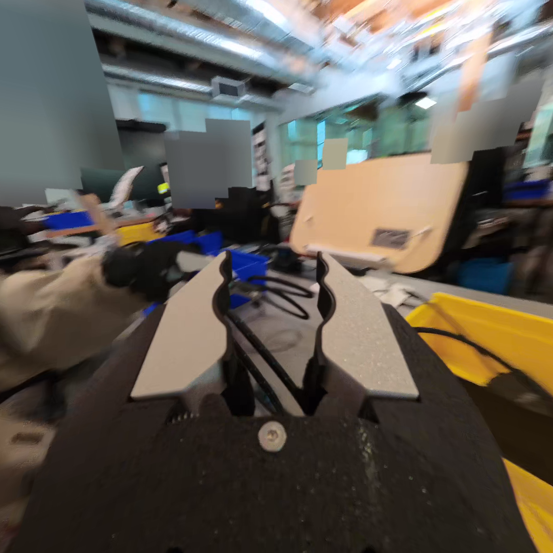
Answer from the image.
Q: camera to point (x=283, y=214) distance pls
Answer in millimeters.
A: 4375 millimeters
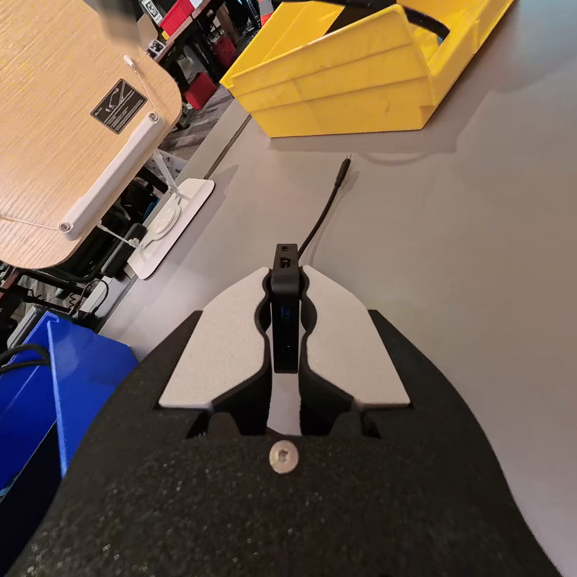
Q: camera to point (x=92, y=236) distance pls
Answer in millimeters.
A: 1447 millimeters
